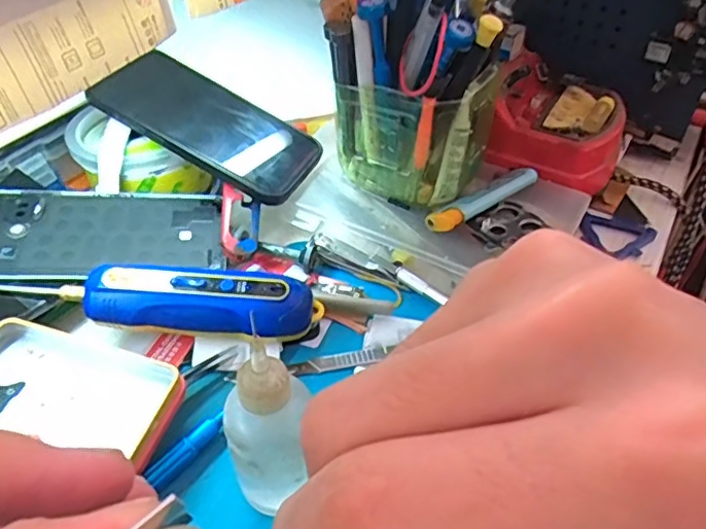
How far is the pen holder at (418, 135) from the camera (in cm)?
37.6
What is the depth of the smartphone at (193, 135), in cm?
39.7
